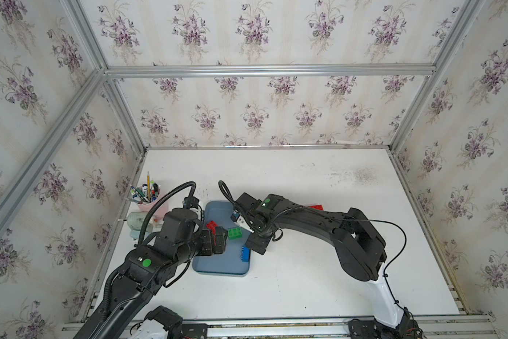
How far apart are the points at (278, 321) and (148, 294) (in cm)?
44.1
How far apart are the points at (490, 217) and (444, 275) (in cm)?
23.9
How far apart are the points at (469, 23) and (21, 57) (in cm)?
126.9
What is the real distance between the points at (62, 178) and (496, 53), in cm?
131.7
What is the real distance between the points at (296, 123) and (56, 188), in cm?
90.8
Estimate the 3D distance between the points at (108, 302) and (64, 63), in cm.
72.5
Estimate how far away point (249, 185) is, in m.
1.097
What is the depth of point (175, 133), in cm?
122.0
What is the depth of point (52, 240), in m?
0.747
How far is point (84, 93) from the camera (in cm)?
84.3
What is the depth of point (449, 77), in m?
0.948
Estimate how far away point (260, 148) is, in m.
1.273
